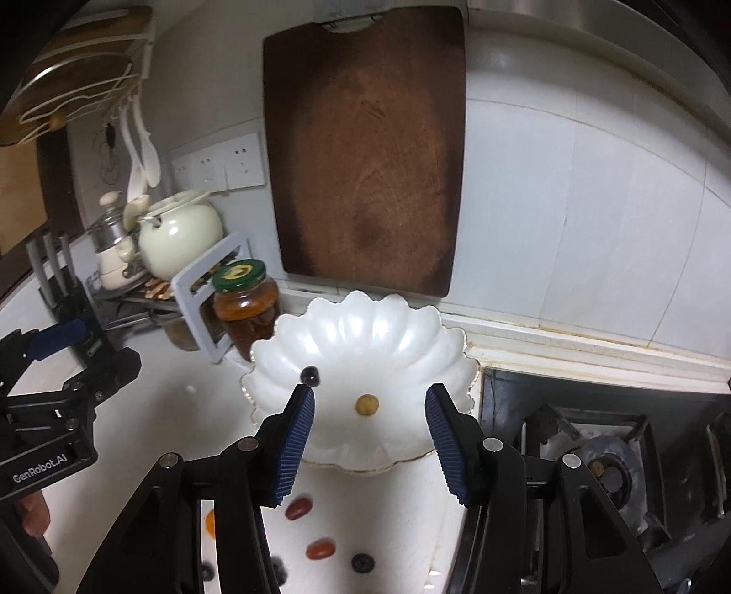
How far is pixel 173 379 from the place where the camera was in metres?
0.391

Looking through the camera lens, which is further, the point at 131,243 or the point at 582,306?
the point at 582,306

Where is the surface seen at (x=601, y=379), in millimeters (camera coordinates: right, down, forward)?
(389, 109, 343)

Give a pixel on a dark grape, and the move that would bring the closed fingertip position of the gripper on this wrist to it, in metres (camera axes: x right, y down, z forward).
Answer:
(311,375), offset (-0.078, 0.046, 0.235)

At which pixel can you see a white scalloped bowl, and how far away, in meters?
[365,330], 0.439 meters

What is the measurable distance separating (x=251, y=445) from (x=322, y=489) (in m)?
0.243

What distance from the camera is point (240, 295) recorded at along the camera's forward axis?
1.158ft

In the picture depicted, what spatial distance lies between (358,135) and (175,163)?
1.367 ft

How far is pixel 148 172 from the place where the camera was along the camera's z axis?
13.08 inches

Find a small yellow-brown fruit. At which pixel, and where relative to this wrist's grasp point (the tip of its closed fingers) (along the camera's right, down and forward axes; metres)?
[367,404], offset (-0.003, 0.073, 0.200)

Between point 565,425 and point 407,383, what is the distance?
8.49 inches

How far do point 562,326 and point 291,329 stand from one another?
424 mm

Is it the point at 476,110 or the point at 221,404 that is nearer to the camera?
the point at 476,110

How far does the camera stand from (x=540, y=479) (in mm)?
61

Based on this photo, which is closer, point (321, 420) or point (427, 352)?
point (321, 420)

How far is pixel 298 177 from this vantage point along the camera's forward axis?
1.144ft

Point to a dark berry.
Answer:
(363, 564)

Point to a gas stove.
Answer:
[607,470]

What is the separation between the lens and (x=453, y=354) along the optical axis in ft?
1.187

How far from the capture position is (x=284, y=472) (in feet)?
0.238

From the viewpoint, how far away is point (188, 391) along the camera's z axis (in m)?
0.373

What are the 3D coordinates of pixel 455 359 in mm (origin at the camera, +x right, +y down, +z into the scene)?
(113, 60, 355)
